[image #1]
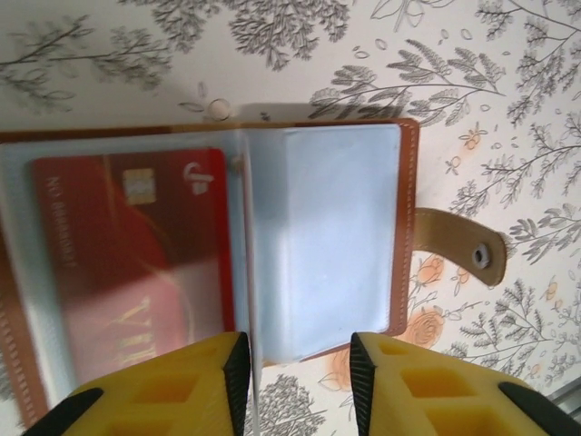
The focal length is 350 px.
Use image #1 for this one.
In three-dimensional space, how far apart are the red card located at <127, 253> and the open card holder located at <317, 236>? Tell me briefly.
Somewhere around 7cm.
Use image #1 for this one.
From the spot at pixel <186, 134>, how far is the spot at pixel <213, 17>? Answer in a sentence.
I'd say 4cm.
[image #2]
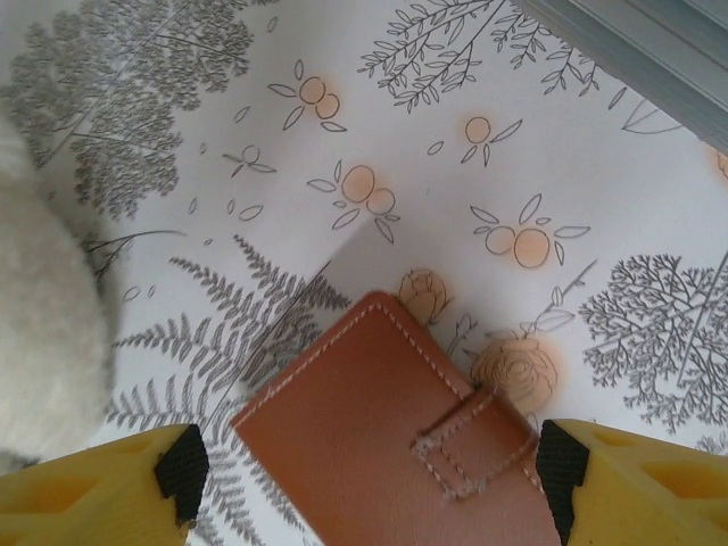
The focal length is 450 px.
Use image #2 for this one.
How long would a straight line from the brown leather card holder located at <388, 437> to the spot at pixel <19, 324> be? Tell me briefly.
About 11cm.
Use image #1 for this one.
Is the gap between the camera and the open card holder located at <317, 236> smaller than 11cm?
no
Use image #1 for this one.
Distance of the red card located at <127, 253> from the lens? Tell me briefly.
Roughly 11cm from the viewpoint.
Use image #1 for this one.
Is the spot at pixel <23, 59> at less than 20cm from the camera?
yes
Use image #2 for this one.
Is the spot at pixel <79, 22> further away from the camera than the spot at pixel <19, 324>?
yes
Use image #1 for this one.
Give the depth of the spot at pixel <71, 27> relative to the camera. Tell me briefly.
10cm, roughly.
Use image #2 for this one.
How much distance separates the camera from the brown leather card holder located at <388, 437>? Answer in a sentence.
The camera is 13cm from the brown leather card holder located at <388, 437>.
